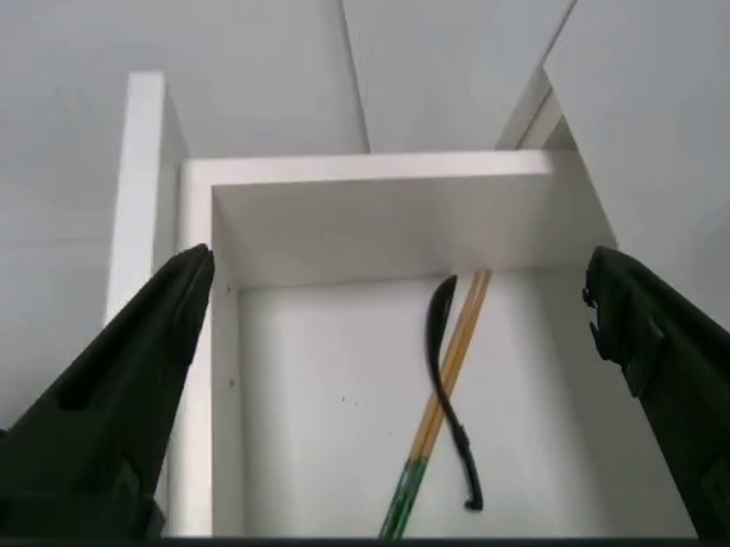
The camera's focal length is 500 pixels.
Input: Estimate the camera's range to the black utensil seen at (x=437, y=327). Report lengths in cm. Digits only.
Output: 38.2
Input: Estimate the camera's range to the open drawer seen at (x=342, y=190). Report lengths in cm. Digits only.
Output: 28.8
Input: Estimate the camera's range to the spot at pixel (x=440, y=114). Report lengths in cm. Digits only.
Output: 44.2
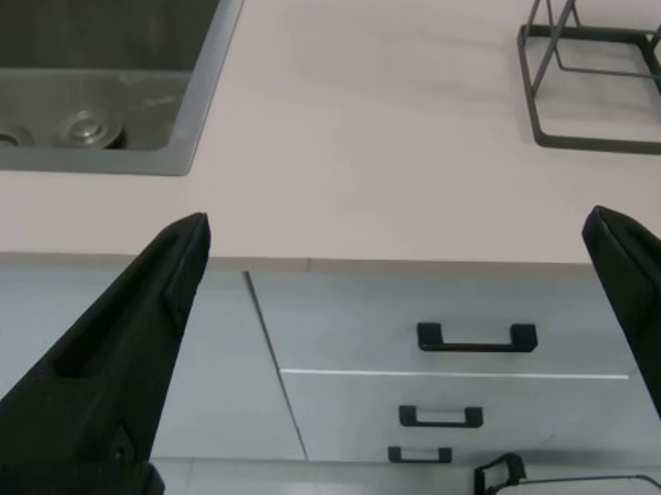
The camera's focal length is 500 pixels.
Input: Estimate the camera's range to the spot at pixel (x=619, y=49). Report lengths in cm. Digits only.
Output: 48.2
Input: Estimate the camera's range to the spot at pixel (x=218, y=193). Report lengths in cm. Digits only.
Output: 36.7
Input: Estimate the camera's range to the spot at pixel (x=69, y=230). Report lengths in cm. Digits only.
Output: 35.0
